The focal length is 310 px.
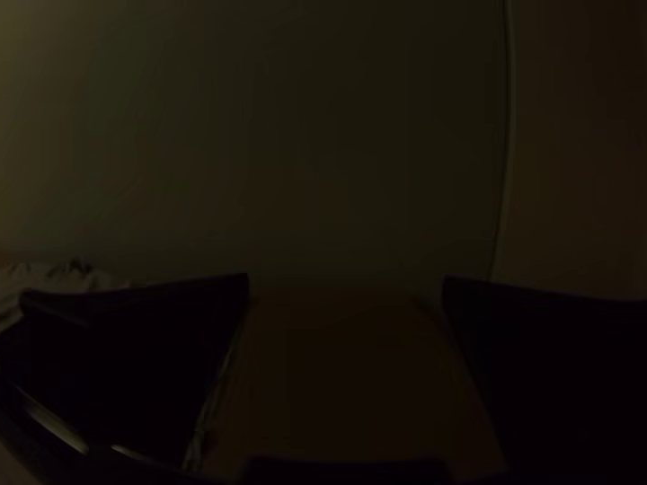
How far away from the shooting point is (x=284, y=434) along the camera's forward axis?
0.252m

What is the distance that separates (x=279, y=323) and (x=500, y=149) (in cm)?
60.1

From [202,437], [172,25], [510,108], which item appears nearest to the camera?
[202,437]

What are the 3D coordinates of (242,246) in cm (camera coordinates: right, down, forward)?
(-15.7, 1.0, 58.6)

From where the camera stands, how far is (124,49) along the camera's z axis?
45.5cm

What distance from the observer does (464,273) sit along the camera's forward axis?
666mm

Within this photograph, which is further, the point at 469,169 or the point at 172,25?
the point at 469,169

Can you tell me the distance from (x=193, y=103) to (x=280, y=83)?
17.3 cm

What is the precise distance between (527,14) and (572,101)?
258 millimetres

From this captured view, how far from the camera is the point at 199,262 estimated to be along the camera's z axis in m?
0.582

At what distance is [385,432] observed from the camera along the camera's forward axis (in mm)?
259

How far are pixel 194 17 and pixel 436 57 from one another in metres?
0.518

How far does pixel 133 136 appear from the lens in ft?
1.667

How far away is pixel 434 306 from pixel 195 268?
52.6cm

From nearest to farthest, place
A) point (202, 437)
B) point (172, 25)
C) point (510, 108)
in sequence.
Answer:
point (202, 437), point (172, 25), point (510, 108)

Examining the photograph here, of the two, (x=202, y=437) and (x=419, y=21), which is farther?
(x=419, y=21)

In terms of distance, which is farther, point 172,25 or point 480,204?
point 480,204

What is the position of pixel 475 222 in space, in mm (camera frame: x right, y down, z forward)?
(344, -40, 641)

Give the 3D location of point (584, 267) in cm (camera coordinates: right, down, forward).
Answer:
(59.2, 8.0, 52.1)

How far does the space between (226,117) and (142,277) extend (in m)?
0.374

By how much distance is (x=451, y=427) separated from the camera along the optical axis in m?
0.256

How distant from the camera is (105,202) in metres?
0.530

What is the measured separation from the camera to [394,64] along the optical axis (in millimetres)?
533
